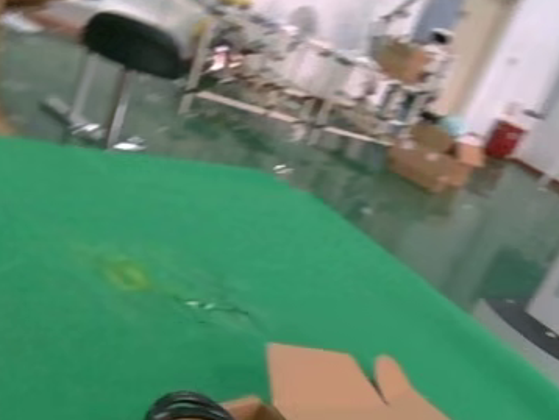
From where this photo was taken, how far away is point (142, 183)? Reply in plain English. About 0.8 metres.
Please identify which of point (142, 111) and point (269, 27) is nearest the camera. Reply in plain English. Should be point (142, 111).
How far does point (142, 183) sit from point (433, 181)? Reply in plain English. They're about 4.5 metres apart.
distance camera point (433, 181)
Reply in plain English. The camera is 5.0 metres from point (433, 181).
Compared with point (431, 194), is point (219, 338) farther from the camera? No
please estimate depth for point (383, 177)
Reply in plain English. 4.8 metres from the camera.
